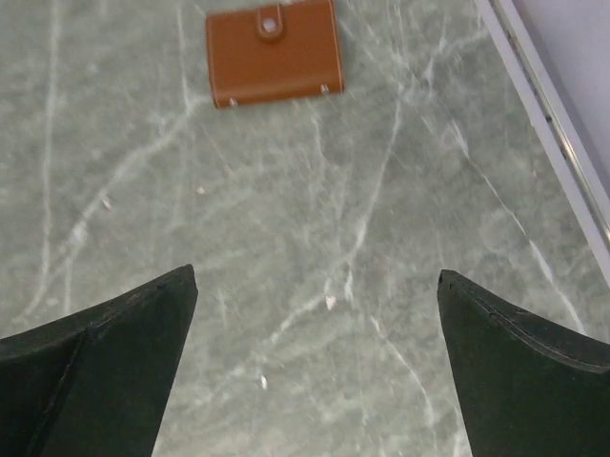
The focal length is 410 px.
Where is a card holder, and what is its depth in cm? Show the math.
Location: (271, 42)
Opposite edges: (207, 61), (339, 43)
Size in the image = √((339 - 207)² + (61 - 43)²) = 133 px
Real size ≈ 10.4 cm
Depth = focal length · real size / size in the image = 410 · 10.4 / 133 = 32.1 cm
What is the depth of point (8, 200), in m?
0.33
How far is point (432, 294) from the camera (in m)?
0.30
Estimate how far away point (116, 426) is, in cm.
9.6
